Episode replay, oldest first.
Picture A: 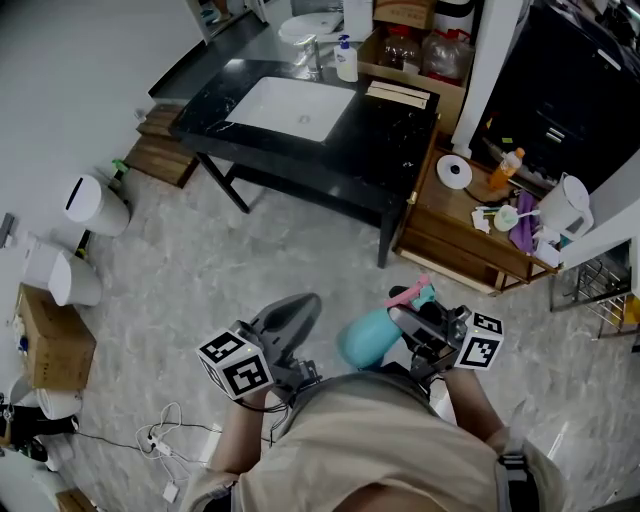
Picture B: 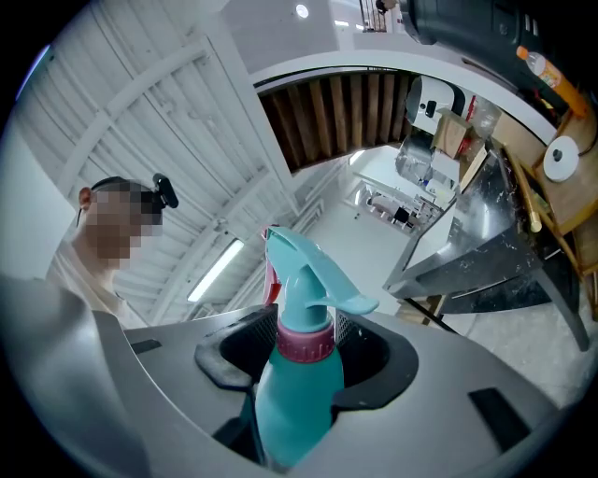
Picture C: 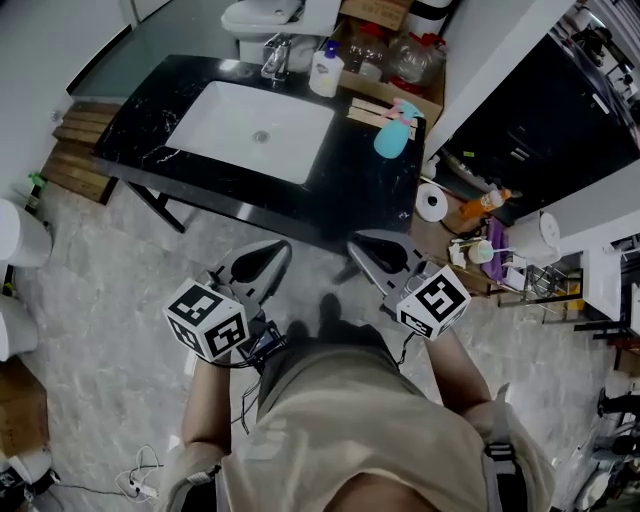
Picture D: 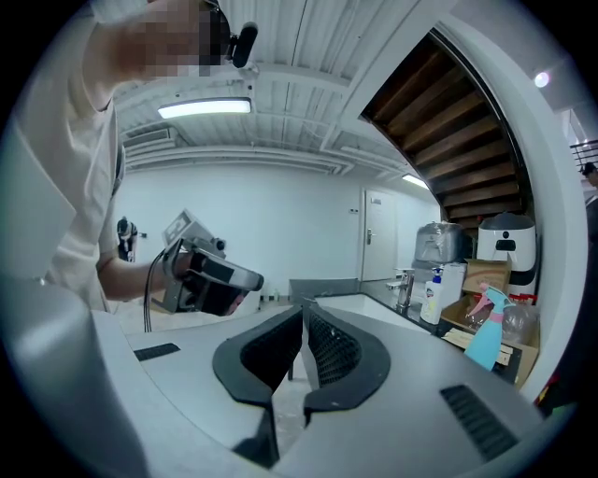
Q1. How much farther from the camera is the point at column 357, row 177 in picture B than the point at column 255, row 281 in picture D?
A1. 3.34 metres

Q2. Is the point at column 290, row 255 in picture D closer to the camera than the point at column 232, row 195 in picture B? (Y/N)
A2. N

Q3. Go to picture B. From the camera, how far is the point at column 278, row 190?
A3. 2.41 metres

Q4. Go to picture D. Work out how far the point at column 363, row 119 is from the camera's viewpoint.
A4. 1.40 metres

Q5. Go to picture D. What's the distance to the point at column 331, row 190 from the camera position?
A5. 2.74 metres

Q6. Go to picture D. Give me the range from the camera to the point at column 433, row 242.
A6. 1.20 metres

